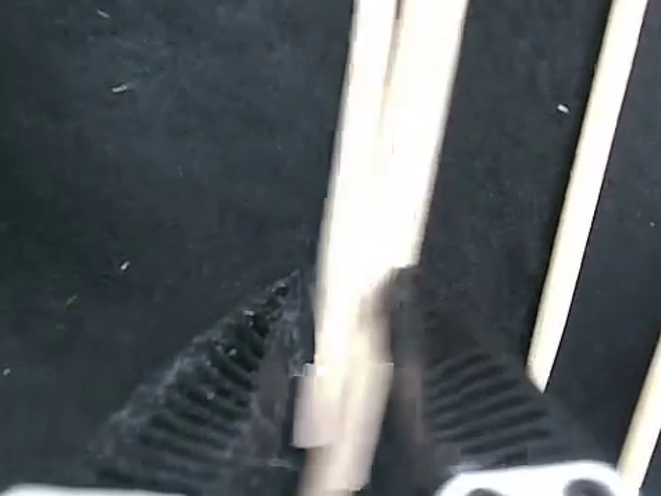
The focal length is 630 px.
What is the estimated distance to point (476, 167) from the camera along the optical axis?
0.403 ft

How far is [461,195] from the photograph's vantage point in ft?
0.41

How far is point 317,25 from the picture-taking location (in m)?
0.12

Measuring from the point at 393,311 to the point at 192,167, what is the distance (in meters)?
0.05

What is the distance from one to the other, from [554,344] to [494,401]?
0.144ft

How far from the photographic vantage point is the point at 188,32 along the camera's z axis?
0.11m

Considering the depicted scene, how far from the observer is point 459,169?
123 millimetres

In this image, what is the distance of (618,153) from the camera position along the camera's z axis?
0.12 meters

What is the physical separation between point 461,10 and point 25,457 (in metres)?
0.12

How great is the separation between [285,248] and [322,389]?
0.096ft

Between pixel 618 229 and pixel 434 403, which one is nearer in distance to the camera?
pixel 434 403

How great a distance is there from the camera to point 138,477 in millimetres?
84

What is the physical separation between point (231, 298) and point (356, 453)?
0.134ft

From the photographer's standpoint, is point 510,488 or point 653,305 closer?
point 510,488

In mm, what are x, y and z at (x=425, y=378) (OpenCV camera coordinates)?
(15, 20, 99)

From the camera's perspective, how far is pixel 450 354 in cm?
10.3

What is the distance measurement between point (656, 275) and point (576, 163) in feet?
0.10

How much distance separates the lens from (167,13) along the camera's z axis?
113 millimetres

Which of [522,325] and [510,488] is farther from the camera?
[522,325]

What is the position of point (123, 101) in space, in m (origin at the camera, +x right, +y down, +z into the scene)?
(-0.038, -0.027, 0.116)

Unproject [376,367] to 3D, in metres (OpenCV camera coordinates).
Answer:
(0.009, 0.024, 0.127)
